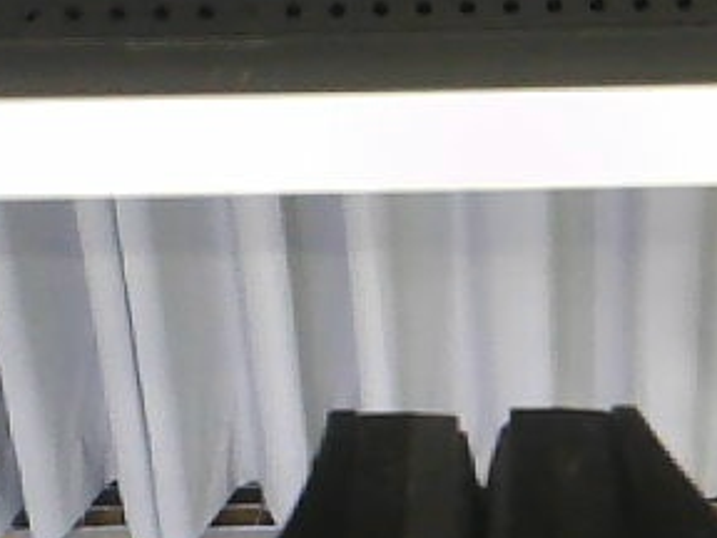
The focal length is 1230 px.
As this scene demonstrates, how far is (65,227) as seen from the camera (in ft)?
4.276

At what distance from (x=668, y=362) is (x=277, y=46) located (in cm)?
95.9

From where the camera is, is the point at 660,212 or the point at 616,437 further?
the point at 660,212

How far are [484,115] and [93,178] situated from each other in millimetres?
142

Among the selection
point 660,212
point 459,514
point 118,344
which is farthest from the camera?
point 118,344

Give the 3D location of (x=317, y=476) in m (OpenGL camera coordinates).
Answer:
(-0.003, -0.017, -0.106)

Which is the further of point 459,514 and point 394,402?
point 394,402

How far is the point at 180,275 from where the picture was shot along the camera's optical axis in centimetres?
131.6

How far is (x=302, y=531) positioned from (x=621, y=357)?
4.237 feet

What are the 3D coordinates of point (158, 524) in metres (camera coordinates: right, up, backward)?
(-0.223, -0.287, -1.455)

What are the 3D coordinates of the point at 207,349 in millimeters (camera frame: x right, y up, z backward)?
(-163, -88, -1384)

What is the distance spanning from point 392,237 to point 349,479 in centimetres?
115.7

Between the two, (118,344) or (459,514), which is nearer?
(459,514)

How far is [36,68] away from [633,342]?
0.974m

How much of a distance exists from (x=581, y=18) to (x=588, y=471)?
353 millimetres

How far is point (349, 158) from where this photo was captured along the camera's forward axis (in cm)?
44.5

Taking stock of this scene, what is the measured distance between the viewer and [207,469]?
4.773 feet

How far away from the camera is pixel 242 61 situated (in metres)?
0.453

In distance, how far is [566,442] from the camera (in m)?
0.108

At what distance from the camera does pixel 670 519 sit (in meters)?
0.095

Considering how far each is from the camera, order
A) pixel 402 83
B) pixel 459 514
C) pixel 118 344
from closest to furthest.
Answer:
pixel 459 514
pixel 402 83
pixel 118 344

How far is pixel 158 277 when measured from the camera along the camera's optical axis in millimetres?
1298

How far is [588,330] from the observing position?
4.405ft
